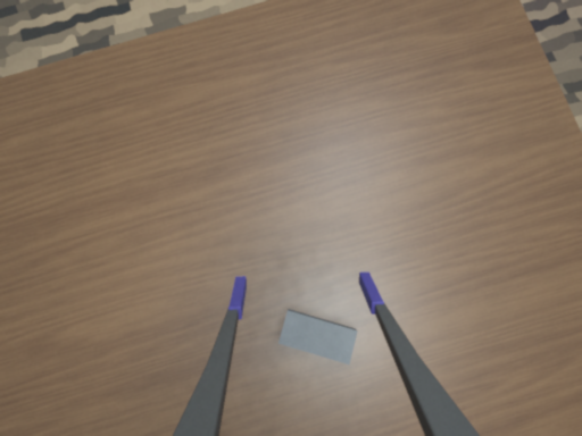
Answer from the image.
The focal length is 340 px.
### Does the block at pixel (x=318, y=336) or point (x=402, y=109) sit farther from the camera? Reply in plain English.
Point (x=402, y=109) is more distant.

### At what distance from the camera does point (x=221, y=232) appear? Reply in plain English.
About 37.9 cm.

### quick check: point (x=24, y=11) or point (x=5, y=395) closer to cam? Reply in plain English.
It looks like point (x=5, y=395) is nearer.

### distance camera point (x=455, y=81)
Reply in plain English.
That's 39.7 cm.

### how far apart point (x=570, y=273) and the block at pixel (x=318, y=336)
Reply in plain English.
Approximately 27.4 cm.

